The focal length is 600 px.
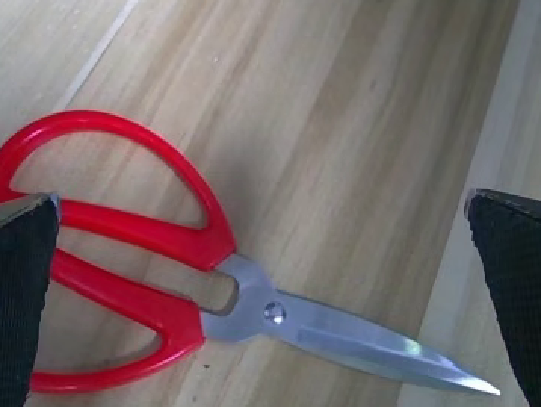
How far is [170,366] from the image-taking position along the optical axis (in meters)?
0.176

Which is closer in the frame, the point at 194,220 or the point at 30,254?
the point at 30,254

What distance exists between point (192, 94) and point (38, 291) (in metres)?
0.132

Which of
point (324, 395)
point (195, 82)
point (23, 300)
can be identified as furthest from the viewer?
point (195, 82)

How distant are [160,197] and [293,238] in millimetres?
46

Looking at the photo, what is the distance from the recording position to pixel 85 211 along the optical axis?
0.187m

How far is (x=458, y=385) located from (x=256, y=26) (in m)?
0.142

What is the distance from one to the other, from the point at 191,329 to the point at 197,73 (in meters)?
0.094

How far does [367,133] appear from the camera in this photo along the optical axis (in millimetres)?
213

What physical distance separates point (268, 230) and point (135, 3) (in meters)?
0.107

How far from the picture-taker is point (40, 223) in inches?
3.72

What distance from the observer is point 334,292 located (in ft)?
0.623

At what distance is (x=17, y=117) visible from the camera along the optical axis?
203 millimetres

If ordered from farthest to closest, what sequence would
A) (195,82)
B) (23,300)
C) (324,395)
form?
(195,82) → (324,395) → (23,300)

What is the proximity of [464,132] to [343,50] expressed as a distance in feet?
0.173

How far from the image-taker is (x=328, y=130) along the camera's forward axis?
0.696ft

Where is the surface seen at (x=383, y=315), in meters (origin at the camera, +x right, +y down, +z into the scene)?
(0.034, 0.034, 0.189)

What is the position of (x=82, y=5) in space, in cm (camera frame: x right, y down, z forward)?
(-7.4, -7.8, 22.4)

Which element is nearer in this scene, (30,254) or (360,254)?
(30,254)

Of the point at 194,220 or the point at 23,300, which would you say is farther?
the point at 194,220

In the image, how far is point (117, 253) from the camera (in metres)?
0.187

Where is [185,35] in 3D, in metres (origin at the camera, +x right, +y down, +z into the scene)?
(-0.033, -0.064, 0.223)

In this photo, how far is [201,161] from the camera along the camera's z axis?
0.203 metres
